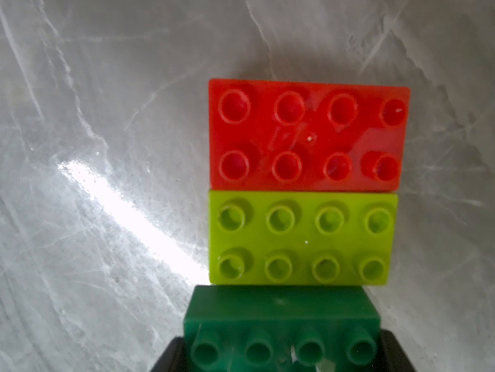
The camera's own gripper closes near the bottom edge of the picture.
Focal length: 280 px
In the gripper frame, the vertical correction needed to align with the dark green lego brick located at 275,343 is 8 millimetres up.
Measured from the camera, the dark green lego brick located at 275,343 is 89 millimetres away.
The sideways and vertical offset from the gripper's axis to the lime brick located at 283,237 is 7 millimetres right and 34 millimetres up.
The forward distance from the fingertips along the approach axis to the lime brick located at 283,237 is 16 millimetres.
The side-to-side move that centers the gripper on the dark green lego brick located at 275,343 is 4 millimetres right.
